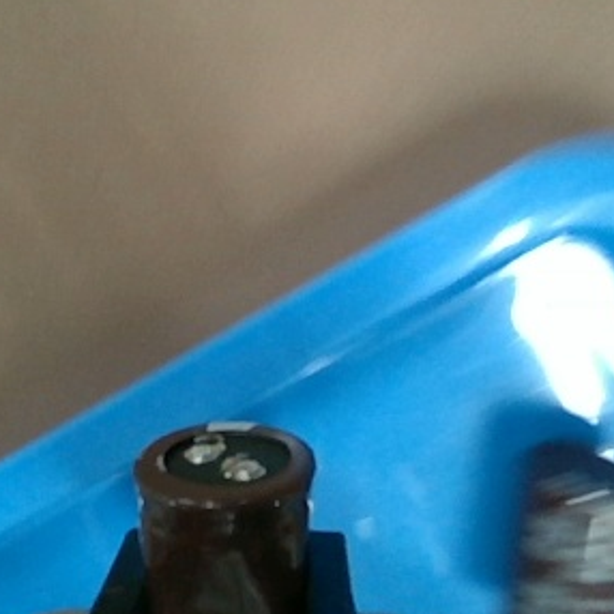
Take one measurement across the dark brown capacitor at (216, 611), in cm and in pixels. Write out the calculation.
Physical span: about 2.4 cm
Opposite edges: (151, 611), (303, 611)
Span in pixels = 303 - 151 = 152 px
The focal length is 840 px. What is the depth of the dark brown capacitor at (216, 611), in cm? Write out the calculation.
Distance from the camera = focal length * physical span / span in pixels = 840 * 2.4 / 152 = 13.3 cm
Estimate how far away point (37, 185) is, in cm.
18.7
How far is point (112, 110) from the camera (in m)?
0.182
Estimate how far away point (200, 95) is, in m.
0.180
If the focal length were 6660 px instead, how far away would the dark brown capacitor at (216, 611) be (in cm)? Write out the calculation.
Distance from the camera = focal length * physical span / span in pixels = 6660 * 2.4 / 152 = 105.2 cm
